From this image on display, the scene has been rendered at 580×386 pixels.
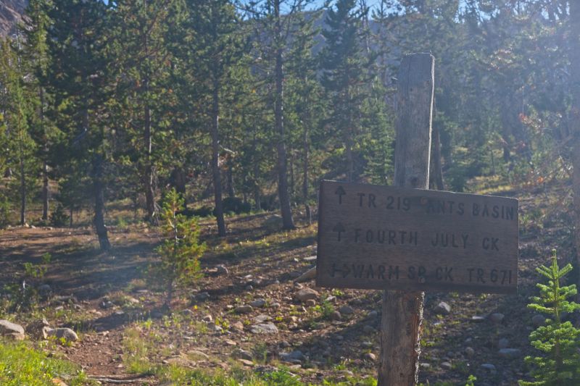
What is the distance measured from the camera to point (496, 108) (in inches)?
1817

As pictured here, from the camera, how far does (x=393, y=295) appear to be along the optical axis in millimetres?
4051

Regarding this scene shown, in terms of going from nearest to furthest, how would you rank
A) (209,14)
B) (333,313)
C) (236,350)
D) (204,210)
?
(236,350)
(333,313)
(209,14)
(204,210)

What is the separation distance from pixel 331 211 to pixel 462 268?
0.96 meters

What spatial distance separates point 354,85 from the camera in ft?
95.2

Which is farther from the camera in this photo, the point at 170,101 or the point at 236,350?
the point at 170,101

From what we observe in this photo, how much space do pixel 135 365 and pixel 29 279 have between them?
9.04m

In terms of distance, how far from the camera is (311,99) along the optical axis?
99.0ft

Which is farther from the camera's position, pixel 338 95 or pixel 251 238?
pixel 338 95

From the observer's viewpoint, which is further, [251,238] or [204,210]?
[204,210]

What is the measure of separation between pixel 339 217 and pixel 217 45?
21.1m

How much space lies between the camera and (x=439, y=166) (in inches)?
1113

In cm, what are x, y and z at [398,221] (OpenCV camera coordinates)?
(69, 18, 370)

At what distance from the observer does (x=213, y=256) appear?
20156 mm

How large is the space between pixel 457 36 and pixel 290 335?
107 feet

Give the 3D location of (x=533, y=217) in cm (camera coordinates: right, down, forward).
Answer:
(750, 76, 1794)

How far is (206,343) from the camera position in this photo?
11.1 meters

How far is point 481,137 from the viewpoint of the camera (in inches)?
1593

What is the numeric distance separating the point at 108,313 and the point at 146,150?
10.9m

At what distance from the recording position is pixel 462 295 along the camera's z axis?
1393 centimetres

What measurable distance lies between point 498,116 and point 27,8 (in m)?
33.4

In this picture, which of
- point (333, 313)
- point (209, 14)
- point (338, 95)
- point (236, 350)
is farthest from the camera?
point (338, 95)

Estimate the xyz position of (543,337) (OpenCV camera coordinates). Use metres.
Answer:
(2.72, 1.55, 6.24)
